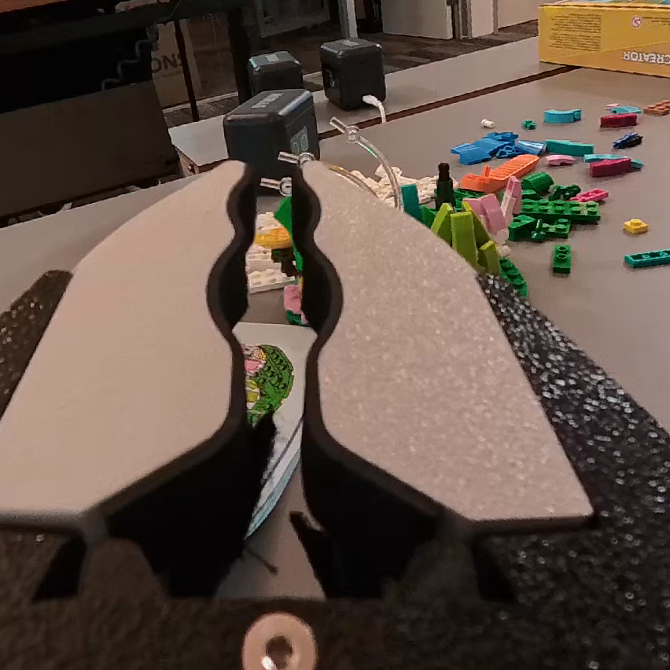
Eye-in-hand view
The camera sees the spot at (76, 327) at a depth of 83 millimetres.
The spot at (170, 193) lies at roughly 474 millimetres from the camera.
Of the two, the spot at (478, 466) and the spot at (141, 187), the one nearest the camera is the spot at (478, 466).
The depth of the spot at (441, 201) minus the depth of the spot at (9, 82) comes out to -1424 millimetres.
